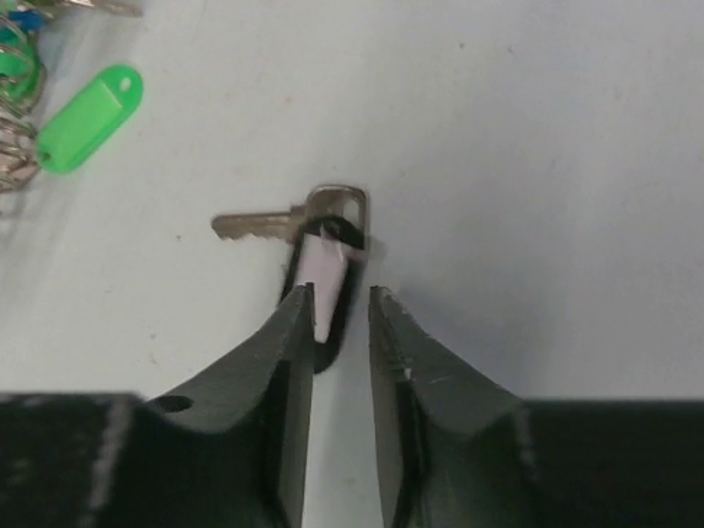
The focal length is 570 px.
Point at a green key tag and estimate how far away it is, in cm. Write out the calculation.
Pixel: (101, 108)
Endpoints: (42, 167), (137, 71)
Size in pixels = √((137 - 42)² + (167 - 71)²) = 135 px
Real size ≈ 5.0 cm
Distance from the camera = focal length · real size / size in pixels = 570 · 5.0 / 135 = 21.1 cm
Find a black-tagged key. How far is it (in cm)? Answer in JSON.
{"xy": [328, 261], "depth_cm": 17.2}
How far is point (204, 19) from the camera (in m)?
0.204
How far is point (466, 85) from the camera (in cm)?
17.1
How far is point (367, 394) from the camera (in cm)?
16.4
